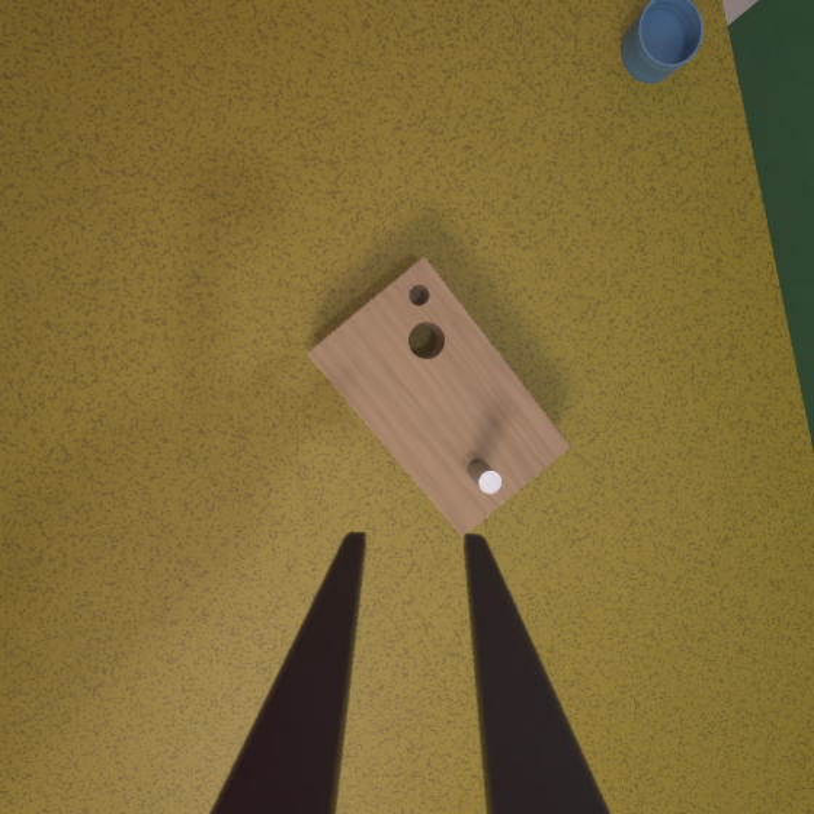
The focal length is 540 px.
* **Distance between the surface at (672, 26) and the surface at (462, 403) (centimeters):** 22
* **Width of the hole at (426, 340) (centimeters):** 2
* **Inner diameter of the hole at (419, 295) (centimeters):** 1
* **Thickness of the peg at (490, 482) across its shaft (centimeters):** 1
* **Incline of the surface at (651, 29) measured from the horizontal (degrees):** 0
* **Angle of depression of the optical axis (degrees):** 81
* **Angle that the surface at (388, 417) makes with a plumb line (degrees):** 90
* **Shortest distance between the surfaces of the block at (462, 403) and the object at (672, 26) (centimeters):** 15
